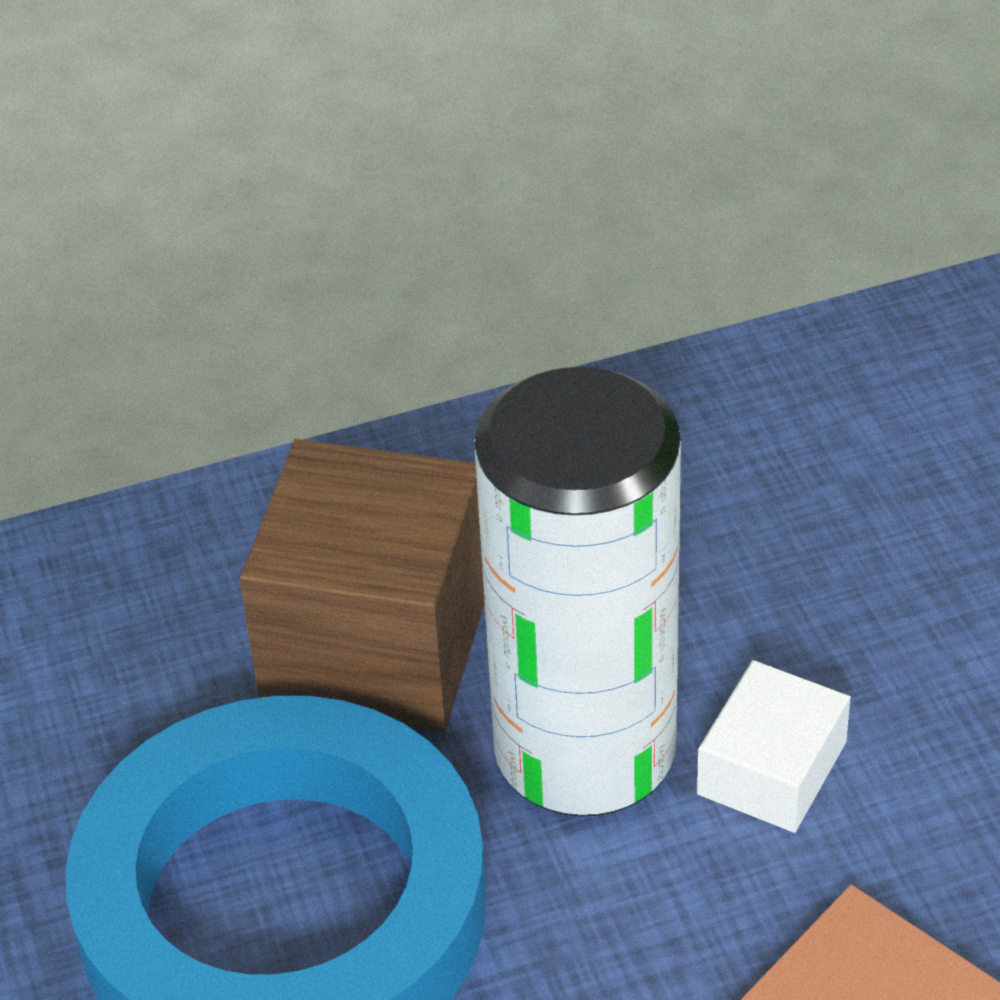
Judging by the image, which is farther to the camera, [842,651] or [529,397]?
[842,651]

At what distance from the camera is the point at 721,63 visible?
250.5 centimetres

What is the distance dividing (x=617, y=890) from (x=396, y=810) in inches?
2.59

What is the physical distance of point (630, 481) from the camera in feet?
2.183

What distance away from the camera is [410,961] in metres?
0.699

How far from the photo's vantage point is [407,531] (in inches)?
29.95

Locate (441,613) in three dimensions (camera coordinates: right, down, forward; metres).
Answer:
(-0.017, 0.032, 0.752)

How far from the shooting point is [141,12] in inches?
102.24

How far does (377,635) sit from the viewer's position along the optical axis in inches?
29.76

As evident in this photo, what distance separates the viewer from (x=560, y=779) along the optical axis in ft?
2.439

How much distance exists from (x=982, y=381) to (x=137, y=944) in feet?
1.135

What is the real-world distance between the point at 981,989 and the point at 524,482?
0.186 meters

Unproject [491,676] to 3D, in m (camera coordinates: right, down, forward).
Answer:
(-0.002, 0.049, 0.740)

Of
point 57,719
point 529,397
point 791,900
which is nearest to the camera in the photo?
point 529,397

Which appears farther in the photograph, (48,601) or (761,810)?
(48,601)

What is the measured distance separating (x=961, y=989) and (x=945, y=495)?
0.625 ft

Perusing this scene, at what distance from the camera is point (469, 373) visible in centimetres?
222.4
